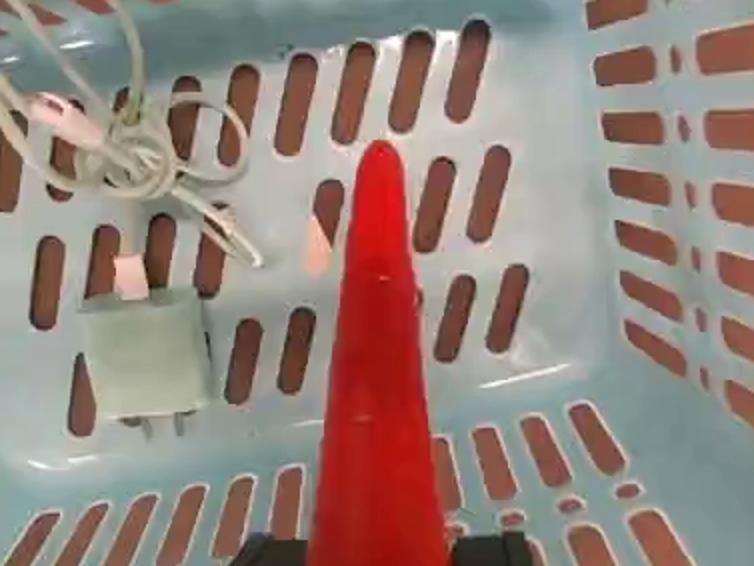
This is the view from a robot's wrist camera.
1. Moving the toy carrot toward the charger: is that a move to the left or to the right in this view?
Left.
2. Quick one: is the toy carrot closer to the lens than the charger, or farther?
Closer.
3. With the gripper fingers opening to 3.8 in, is the charger too wide to fit between them? Answer yes or no.
No.
